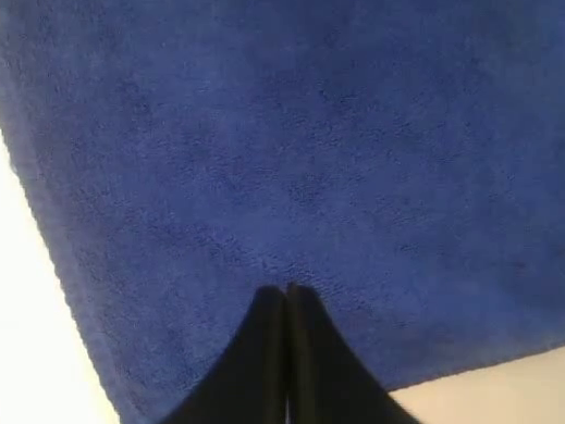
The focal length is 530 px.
Prompt: Between the surface at (x=455, y=327) and the surface at (x=381, y=149), how far is it? I need it in m. Tell me briefly.
Response: Around 0.069 metres, point to point.

Prompt: Compute the depth of the surface at (x=398, y=35) in camera coordinates. I need it in m. Tell me briefly.
Response: That's 0.162 metres.

Prompt: What's the distance from my viewpoint to the towel near (x=312, y=110)? I need it in m. Tell me briefly.
Response: It's roughly 0.163 metres from the lens.

